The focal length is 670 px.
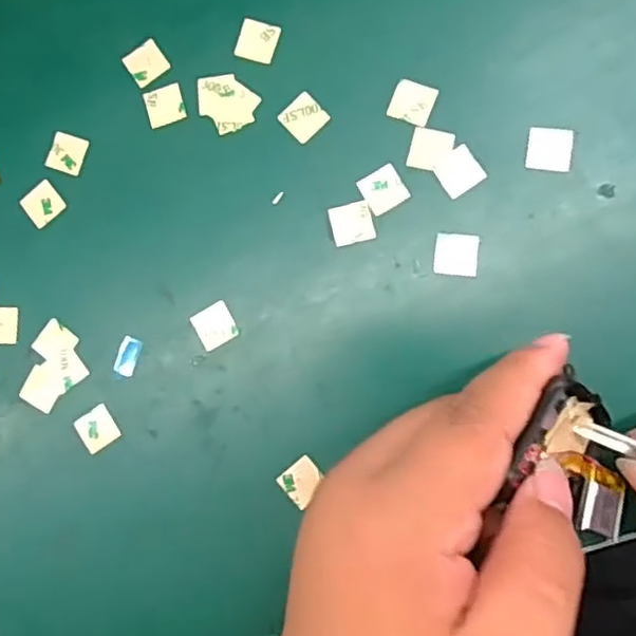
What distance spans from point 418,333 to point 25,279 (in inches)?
6.41

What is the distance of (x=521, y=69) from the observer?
10.26 inches

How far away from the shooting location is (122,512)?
0.27 meters

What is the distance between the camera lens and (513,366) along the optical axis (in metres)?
0.21

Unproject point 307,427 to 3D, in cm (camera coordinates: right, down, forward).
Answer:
(-0.4, 4.3, 26.2)

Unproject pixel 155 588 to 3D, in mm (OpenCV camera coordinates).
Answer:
(-65, 107, 262)

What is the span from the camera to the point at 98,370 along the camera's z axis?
268 mm

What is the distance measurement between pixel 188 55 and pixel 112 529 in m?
0.20

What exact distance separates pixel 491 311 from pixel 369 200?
0.206 ft

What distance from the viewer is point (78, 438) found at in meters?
0.27

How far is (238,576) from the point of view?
0.842ft

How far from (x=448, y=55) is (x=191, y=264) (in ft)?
0.42

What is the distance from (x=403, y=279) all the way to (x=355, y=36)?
0.10 m

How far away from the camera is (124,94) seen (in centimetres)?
27.0

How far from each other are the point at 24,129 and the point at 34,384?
0.354 ft

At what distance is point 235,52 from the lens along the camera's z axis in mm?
268

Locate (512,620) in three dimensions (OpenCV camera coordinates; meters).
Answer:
(0.050, 0.078, 0.180)

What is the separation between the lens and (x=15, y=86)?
0.893 ft
